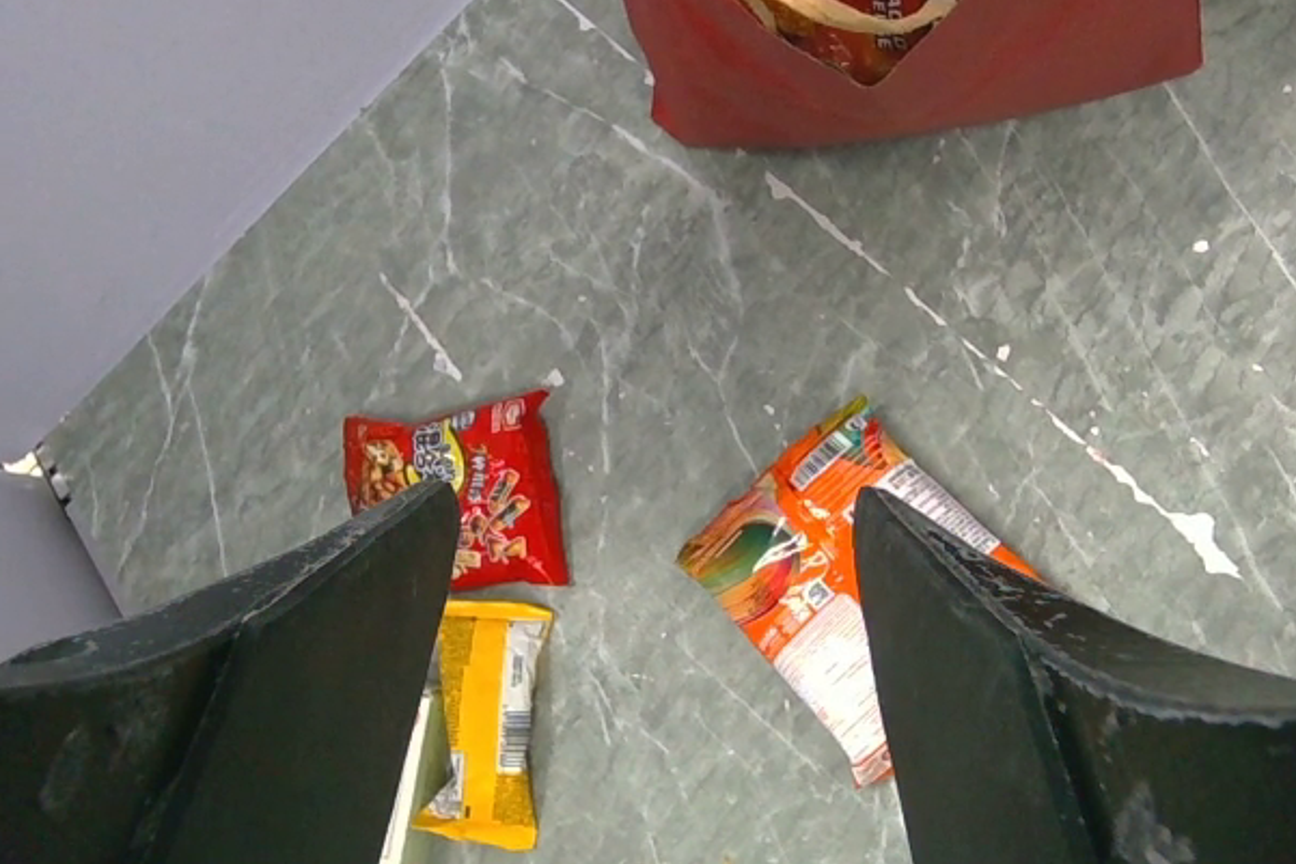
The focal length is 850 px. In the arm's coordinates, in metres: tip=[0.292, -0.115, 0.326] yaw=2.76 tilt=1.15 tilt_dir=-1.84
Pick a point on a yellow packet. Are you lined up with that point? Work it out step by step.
Yellow packet: pixel (488, 638)
Going straight down, the gripper lands at: (855, 593)
Gap right in the picture ≈ -0.201 m
Gap up in the picture ≈ -0.023 m
Picture right, in the arm's axes = (cos(yaw), sin(yaw)) = (cos(2.76), sin(2.76)) = (-0.928, 0.372)
Picture up, in the arm's axes = (-sin(yaw), cos(yaw)) = (-0.372, -0.928)
Move = gap right × picture right + gap up × picture up = -0.201 × (-0.928, 0.372) + (-0.023) × (-0.372, -0.928) = (0.195, -0.053) m
Goal = tip + move = (0.292, -0.115) + (0.195, -0.053) = (0.487, -0.168) m
Distance to move = √(0.195² + (-0.053)²) = 0.202 m
Lined up (within 0.02 m)? 0.202 ≥ 0.02, so no
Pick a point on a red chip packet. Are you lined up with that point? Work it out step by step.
Red chip packet: pixel (488, 451)
Going straight down, the gripper lands at: (855, 593)
Gap right in the picture ≈ -0.202 m
Gap up in the picture ≈ 0.081 m
Picture right, in the arm's axes = (cos(yaw), sin(yaw)) = (cos(2.76), sin(2.76)) = (-0.928, 0.372)
Picture up, in the arm's axes = (-sin(yaw), cos(yaw)) = (-0.372, -0.928)
Move = gap right × picture right + gap up × picture up = -0.202 × (-0.928, 0.372) + 0.081 × (-0.372, -0.928) = (0.157, -0.150) m
Goal = tip + move = (0.292, -0.115) + (0.157, -0.150) = (0.449, -0.265) m
Distance to move = √(0.157² + (-0.150)²) = 0.217 m
Lined up (within 0.02 m)? 0.217 ≥ 0.02, so no
